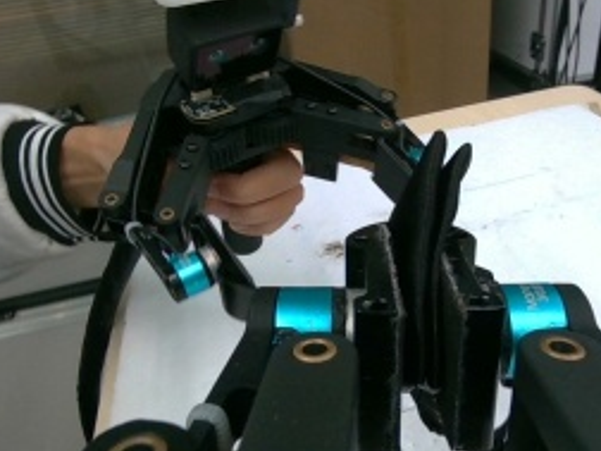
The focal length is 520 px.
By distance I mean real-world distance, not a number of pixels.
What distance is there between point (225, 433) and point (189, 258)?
13.1 cm

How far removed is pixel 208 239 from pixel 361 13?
1.786 metres

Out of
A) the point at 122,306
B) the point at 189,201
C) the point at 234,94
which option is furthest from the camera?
the point at 122,306

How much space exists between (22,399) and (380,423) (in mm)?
1427

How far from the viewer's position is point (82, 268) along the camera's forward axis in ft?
5.417

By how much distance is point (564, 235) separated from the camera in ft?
1.293

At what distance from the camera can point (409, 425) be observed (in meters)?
0.281

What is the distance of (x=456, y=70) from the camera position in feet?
6.404

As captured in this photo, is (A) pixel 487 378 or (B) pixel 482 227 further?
(B) pixel 482 227

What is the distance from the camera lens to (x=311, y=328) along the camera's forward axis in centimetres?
8.4

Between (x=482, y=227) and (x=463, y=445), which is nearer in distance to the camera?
(x=463, y=445)

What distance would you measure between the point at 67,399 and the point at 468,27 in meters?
1.746

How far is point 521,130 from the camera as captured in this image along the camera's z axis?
1.830 feet

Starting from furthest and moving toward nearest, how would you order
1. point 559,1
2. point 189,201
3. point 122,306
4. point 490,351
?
1. point 559,1
2. point 122,306
3. point 189,201
4. point 490,351

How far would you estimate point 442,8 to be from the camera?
184.0cm

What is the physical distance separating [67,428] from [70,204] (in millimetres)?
1039

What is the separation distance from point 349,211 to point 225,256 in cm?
29.3

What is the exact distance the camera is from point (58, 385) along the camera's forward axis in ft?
4.272

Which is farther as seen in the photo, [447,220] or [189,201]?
[189,201]

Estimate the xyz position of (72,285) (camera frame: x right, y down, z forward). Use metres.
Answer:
(-0.657, 0.176, 1.576)

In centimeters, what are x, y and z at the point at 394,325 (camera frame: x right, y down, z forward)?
(1.5, 1.6, 7.9)

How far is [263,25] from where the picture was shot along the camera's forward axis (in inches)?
8.67

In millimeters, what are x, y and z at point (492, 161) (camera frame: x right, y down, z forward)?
(195, -65, 512)
